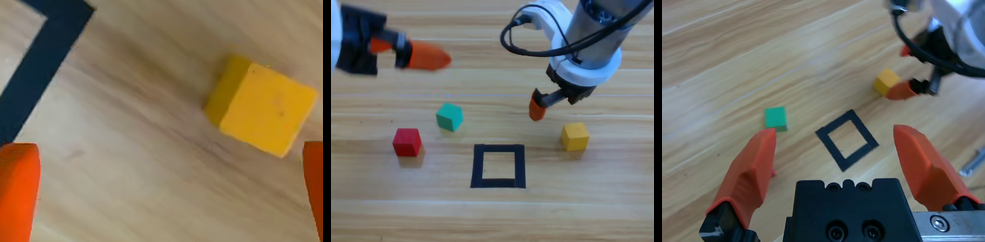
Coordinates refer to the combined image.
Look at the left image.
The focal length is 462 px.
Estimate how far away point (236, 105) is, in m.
0.233
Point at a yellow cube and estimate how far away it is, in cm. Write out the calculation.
Position in the image: (262, 103)
Edges: (214, 86), (301, 126)
Span in pixels = √((301 − 214)² + (126 − 86)²) = 96 px
Real span ≈ 5.3 cm
Depth = focal length × real span ÷ span in pixels = 462 × 5.3 ÷ 96 = 25.5 cm
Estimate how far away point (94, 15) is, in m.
0.253
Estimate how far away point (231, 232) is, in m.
0.298
